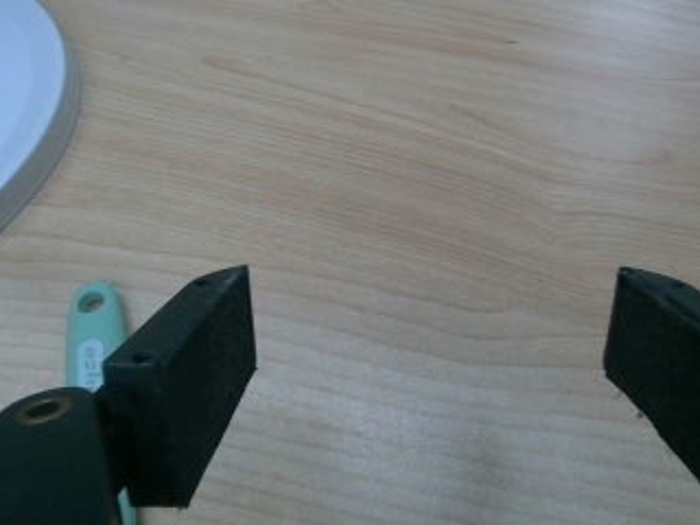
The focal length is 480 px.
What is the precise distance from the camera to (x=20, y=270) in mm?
170

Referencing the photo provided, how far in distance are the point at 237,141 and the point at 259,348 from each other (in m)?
0.092

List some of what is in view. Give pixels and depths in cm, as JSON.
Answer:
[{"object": "teal handle", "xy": [95, 322], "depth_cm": 15.3}]

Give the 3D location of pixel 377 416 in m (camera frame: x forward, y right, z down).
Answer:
(0.144, 0.009, 0.047)

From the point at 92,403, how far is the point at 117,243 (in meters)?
0.123

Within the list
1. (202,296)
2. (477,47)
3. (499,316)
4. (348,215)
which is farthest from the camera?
(477,47)

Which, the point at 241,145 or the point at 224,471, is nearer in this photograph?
the point at 224,471

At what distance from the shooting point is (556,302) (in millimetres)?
162

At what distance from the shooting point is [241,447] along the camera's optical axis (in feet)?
0.459

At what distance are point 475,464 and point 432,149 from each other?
4.88 inches

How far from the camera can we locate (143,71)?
22.2 centimetres

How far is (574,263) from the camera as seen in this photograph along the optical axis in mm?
170

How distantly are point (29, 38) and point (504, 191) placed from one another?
0.211 m

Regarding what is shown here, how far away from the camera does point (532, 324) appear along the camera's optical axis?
0.158 metres

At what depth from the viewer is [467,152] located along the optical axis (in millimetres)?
198

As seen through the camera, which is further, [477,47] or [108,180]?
[477,47]

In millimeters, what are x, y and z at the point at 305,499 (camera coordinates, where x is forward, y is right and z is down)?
(133, -12, 66)

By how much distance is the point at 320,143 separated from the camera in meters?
0.200
